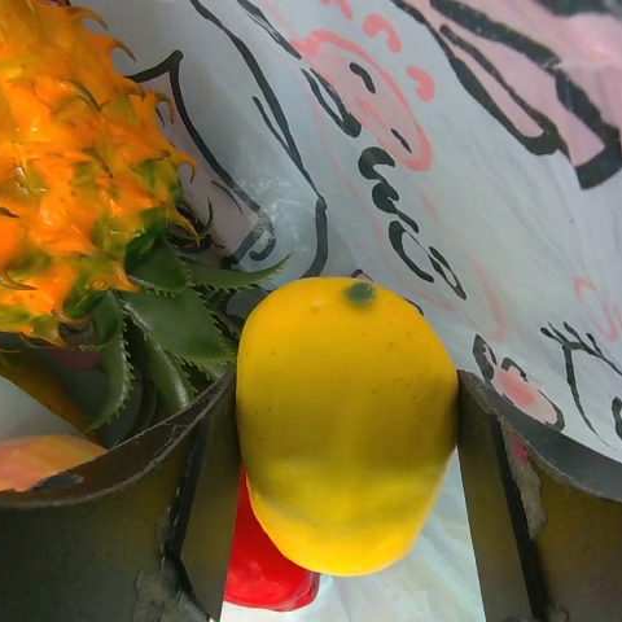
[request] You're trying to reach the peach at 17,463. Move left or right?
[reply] It's left for the peach at 17,463.
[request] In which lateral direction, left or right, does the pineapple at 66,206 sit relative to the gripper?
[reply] My answer: left.
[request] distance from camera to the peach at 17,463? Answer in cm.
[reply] Maybe 14.7cm.
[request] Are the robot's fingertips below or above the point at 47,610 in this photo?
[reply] In the photo, the robot's fingertips are above the point at 47,610.
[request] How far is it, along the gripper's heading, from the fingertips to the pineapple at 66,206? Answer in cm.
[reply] 2.7cm more.
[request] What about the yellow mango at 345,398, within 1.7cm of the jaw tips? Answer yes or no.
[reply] No
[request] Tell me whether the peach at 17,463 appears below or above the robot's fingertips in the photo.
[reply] The peach at 17,463 appears below the robot's fingertips in the photo.
